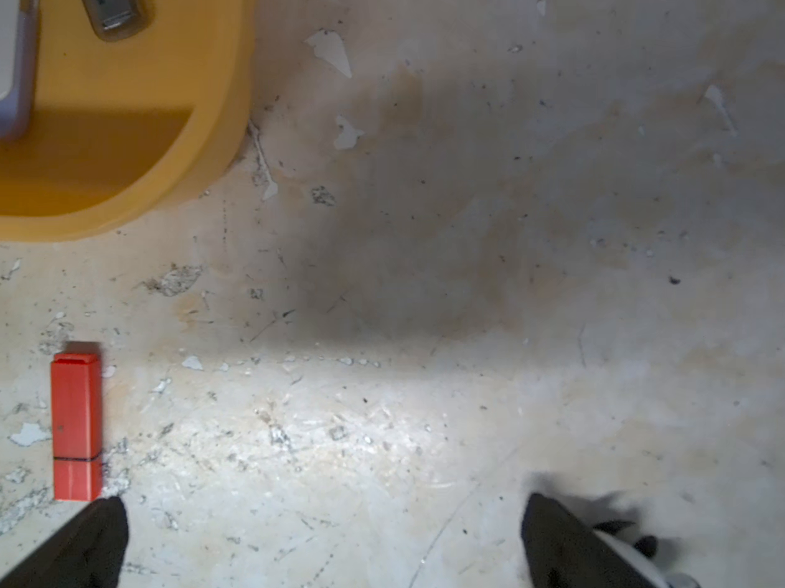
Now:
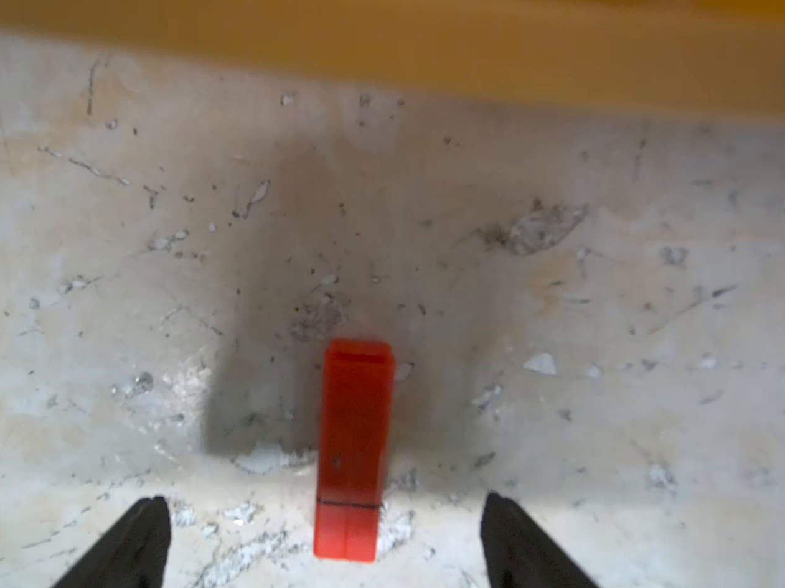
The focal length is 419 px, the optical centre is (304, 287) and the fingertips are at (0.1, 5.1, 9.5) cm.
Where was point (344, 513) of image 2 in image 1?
[70, 467]
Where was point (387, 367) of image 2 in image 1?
[90, 367]
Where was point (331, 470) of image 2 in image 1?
[59, 436]
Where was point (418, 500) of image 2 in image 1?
[130, 460]
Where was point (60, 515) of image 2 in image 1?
out of view
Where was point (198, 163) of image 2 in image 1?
out of view
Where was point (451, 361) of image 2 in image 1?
[138, 363]
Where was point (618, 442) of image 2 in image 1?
[248, 412]
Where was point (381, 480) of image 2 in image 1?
[98, 444]
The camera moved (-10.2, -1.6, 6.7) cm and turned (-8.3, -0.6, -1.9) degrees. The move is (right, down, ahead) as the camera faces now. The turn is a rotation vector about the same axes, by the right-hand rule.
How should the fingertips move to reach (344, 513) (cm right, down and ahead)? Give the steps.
Match in image 1: (70, 467)
Lens distortion: small
Corrected for the turn = (70, 467) rotated by (8.3, 0.6, 1.9) degrees = (82, 391)
Parallax in x = 82 - 344 = -262 px
Pixels from centre = 82 - 304 = -222 px
Depth = (focal length * move right - pixels from centre * move ahead) / parallax = (419 * (-10.2) - (-222) * 6.7) / (-262) = (-4273.8 - (-1487.4)) / (-262) = -2786.4 / (-262) = 10.6 cm
Right of the camera ≈ 1.0 cm
Down from the camera ≈ 5.3 cm
From the fingertips = (right, down, depth) - fingertips = (1.0, 5.3, 10.6) - (0.1, 5.1, 9.5) = (0.9, 0.2, 1.1) cm
Would closing now pinch that exact spot? maybe
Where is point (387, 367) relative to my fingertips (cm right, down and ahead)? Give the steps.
Match in image 1: (90, 367)
Lens distortion: small
Corrected for the turn = (90, 367) rotated by (8.3, 0.6, 1.9) degrees = (97, 298)
Parallax in x = 97 - 387 = -290 px
Pixels from centre = 97 - 304 = -207 px
Depth = (focal length * move right - pixels from centre * move ahead) / parallax = (419 * (-10.2) - (-207) * 6.7) / (-290) = (-4273.8 - (-1386.9)) / (-290) = -2886.9 / (-290) = 10.0 cm
Right of the camera = (x - centre x) * depth / focal length = (387 - 304) * 10.0 / 419 = 2.0 cm
Down from the camera = (y - centre y) * depth / focal length = (367 - 287) * 10.0 / 419 = 1.9 cm
From the fingertips = (right, down, depth) - fingertips = (2.0, 1.9, 10.0) - (0.1, 5.1, 9.5) = (1.9, -3.2, 0.5) cm
Would closing now pinch that exact spot? no
